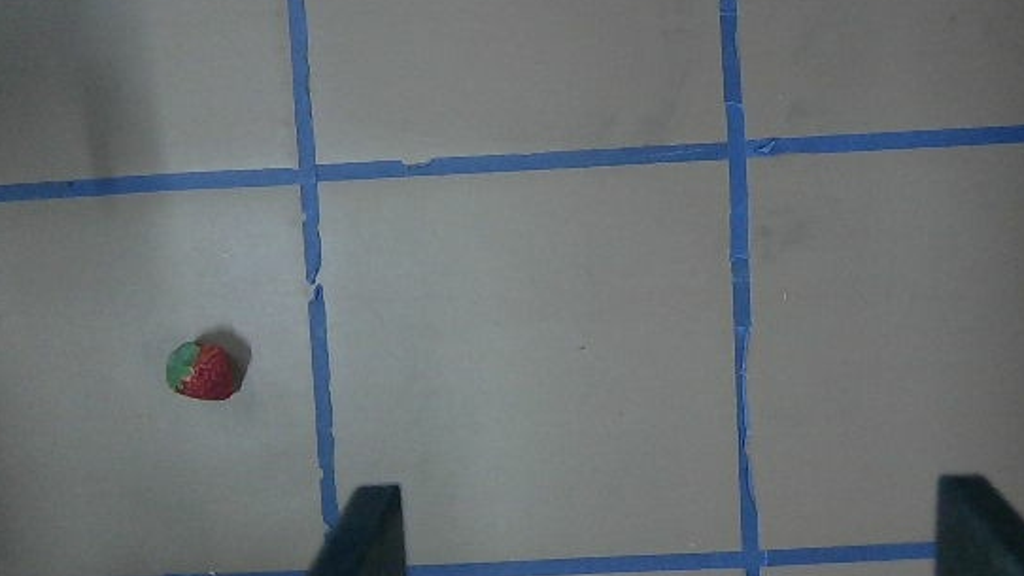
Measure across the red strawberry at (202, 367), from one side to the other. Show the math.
Physical span ≈ 2.9 cm
Edges: (202, 344), (202, 399)
Span in the image = 399 − 344 = 55 px
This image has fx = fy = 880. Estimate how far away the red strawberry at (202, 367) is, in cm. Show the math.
Depth = focal length × physical span / span in the image = 880 × 2.9 / 55 = 46.4 cm
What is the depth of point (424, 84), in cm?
49.1
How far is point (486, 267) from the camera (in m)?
0.50
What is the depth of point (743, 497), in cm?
50.2
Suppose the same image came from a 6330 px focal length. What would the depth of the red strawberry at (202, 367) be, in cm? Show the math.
Depth = focal length × physical span / span in the image = 6330 × 2.9 / 55 = 333.8 cm
